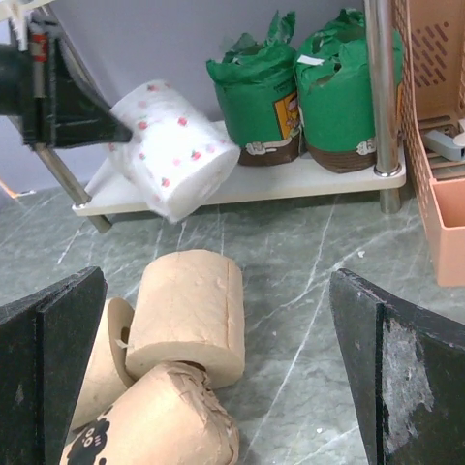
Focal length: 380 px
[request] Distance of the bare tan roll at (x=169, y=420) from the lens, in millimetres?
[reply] ~282 millimetres
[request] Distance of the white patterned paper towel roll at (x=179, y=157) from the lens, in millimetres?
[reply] ~376 millimetres
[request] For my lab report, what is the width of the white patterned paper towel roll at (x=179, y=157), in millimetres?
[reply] ~134 millimetres
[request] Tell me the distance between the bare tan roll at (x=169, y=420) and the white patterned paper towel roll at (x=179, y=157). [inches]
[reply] ~9.2 inches
